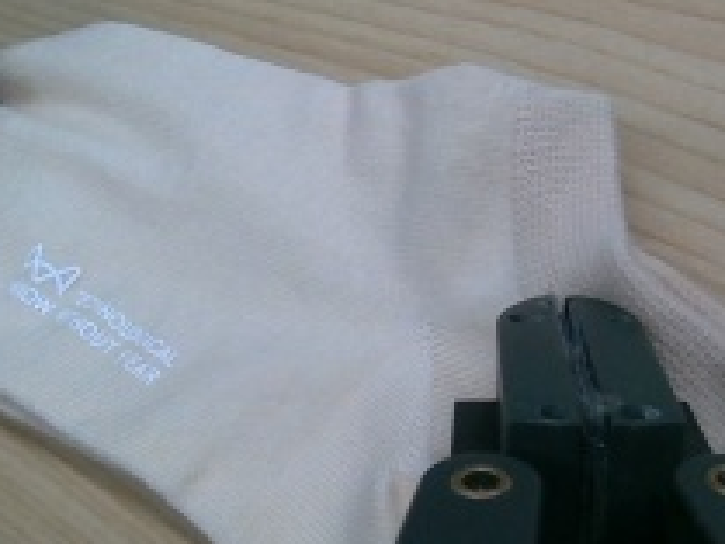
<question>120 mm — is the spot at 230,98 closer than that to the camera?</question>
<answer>no</answer>
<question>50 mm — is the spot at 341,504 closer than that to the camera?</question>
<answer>no</answer>
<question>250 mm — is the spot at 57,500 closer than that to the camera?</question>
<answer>yes</answer>
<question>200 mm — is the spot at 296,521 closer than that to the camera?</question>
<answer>yes</answer>
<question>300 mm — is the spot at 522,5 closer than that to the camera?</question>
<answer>yes</answer>
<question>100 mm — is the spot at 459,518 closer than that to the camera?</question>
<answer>yes</answer>
